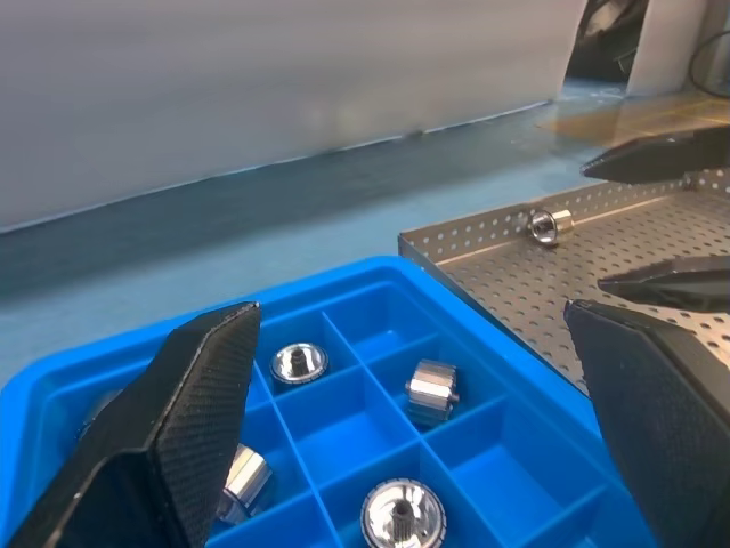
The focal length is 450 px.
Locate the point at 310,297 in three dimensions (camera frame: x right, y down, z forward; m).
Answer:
(-0.034, 0.013, 0.277)

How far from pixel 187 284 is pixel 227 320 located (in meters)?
0.327

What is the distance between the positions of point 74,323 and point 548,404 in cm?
34.6

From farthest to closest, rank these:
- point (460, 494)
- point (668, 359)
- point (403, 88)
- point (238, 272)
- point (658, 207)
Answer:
point (403, 88), point (658, 207), point (238, 272), point (460, 494), point (668, 359)

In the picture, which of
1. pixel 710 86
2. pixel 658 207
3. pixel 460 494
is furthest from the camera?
pixel 710 86

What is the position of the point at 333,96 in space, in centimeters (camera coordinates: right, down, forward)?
(-4.6, -25.6, 62.9)

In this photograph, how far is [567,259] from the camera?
396 millimetres

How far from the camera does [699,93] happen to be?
0.896 m

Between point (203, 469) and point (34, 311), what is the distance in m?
0.384

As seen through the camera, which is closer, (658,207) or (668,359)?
(668,359)

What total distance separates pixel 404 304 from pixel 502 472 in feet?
0.364

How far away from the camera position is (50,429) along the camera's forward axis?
8.06 inches

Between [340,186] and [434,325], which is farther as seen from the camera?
[340,186]

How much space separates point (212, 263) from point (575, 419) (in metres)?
0.336

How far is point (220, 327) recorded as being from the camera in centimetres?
8.3

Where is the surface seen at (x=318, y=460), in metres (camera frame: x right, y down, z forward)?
(-0.024, 0.093, 0.222)

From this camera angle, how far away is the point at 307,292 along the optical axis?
0.904 ft

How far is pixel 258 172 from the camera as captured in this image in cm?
61.8

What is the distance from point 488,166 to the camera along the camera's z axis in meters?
0.603

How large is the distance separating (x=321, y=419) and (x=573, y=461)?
0.397ft

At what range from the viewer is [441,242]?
0.392 metres

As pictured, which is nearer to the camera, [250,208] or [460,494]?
[460,494]

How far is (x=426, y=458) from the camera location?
0.193m
